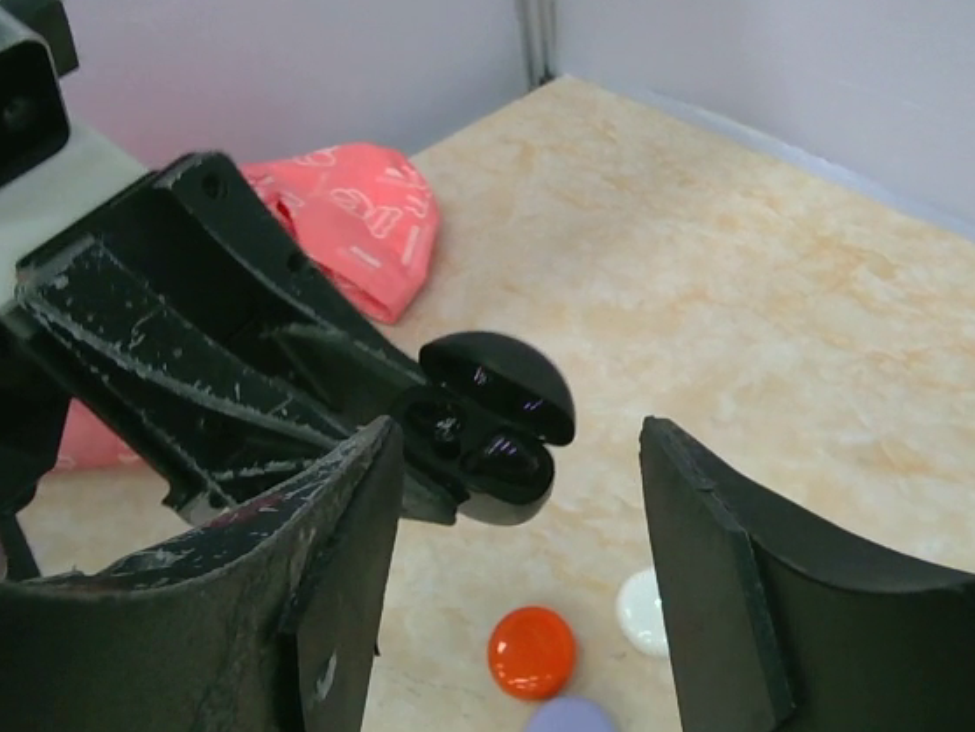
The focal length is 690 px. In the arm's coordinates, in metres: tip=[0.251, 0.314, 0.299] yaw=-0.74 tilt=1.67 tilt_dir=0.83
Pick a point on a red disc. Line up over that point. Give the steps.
Red disc: pixel (533, 648)
Where the gripper would land: below the picture
Offset right in the picture ≈ -0.018 m
Offset up in the picture ≈ 0.055 m
Picture right, in the arm's axes = (cos(yaw), sin(yaw)) = (cos(-0.74), sin(-0.74)) = (0.738, -0.674)
Picture up, in the arm's axes = (-sin(yaw), cos(yaw)) = (0.674, 0.738)
Move = offset right × picture right + offset up × picture up = -0.018 × (0.738, -0.674) + 0.055 × (0.674, 0.738) = (0.024, 0.053) m
New position = tip + move = (0.251, 0.314) + (0.024, 0.053) = (0.275, 0.367) m
Distance to move = √(0.024² + 0.053²) = 0.058 m
Lined up to begin with (within 0.02 m)? 0.058 ≥ 0.02, so no
